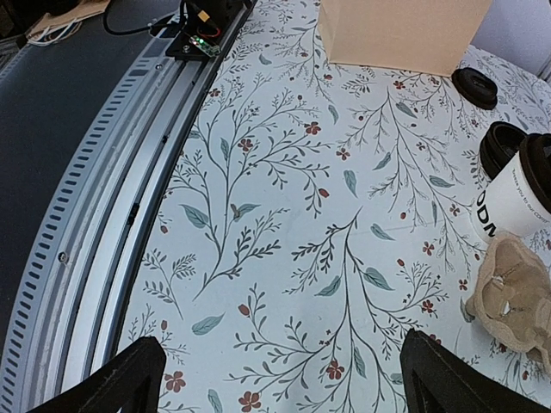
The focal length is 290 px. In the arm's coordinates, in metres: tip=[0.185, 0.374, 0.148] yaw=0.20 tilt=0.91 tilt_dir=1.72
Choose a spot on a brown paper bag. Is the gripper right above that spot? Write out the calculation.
Brown paper bag: at (425, 36)
Going straight down, the gripper lands at: (270, 347)
Gap right in the picture ≈ 0.214 m
Gap up in the picture ≈ 0.357 m
Picture right, in the arm's axes = (cos(yaw), sin(yaw)) = (cos(0.20), sin(0.20)) = (0.980, 0.199)
Picture up, in the arm's axes = (-sin(yaw), cos(yaw)) = (-0.199, 0.980)
Move = gap right × picture right + gap up × picture up = 0.214 × (0.980, 0.199) + 0.357 × (-0.199, 0.980) = (0.139, 0.392) m
Goal = tip + move = (0.185, 0.374) + (0.139, 0.392) = (0.324, 0.766) m
Distance to move = √(0.139² + 0.392²) = 0.416 m
Lined up (within 0.02 m)? 0.416 ≥ 0.02, so no
